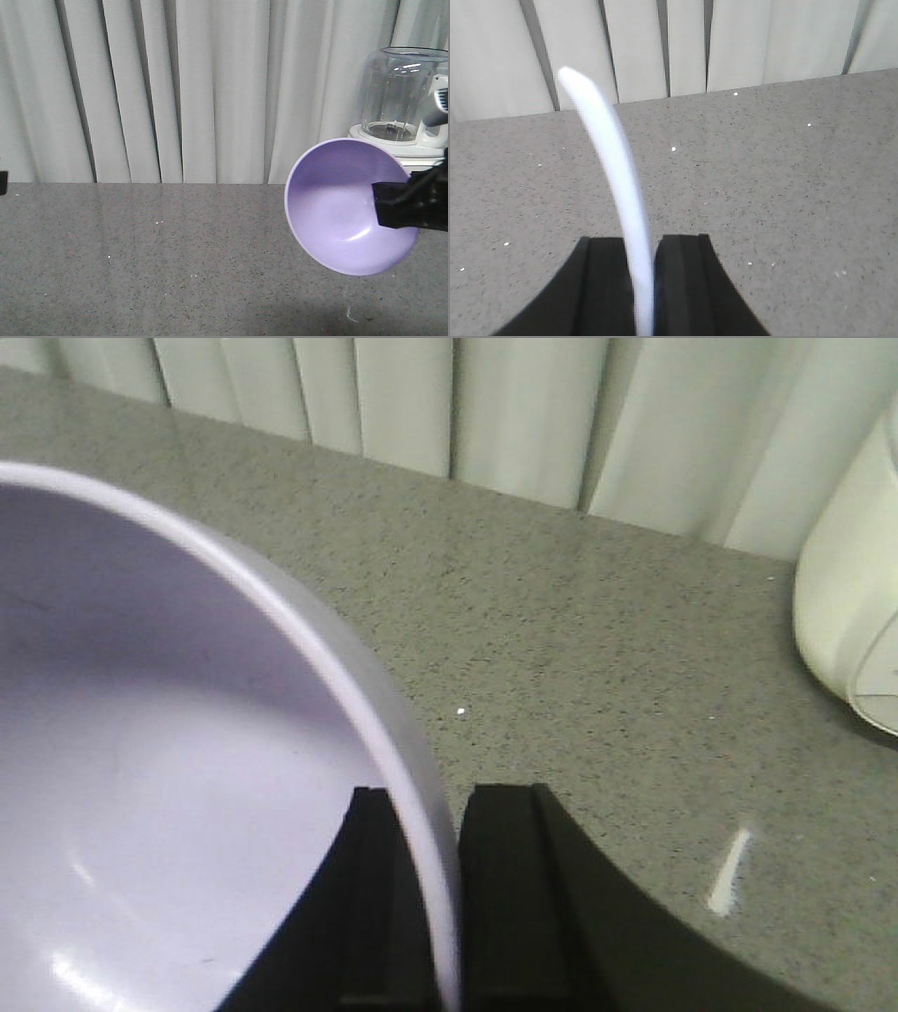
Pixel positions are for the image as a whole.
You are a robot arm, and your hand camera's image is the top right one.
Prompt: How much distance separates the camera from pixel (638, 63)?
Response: ~63.9 centimetres

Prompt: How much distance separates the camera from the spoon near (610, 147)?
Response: ~9.1 centimetres

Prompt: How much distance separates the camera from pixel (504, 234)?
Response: ~50.4 centimetres

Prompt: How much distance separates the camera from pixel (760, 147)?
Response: ~60.5 centimetres

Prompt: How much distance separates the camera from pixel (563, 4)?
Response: ~55.9 centimetres

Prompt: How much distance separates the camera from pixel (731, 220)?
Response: ~51.5 centimetres

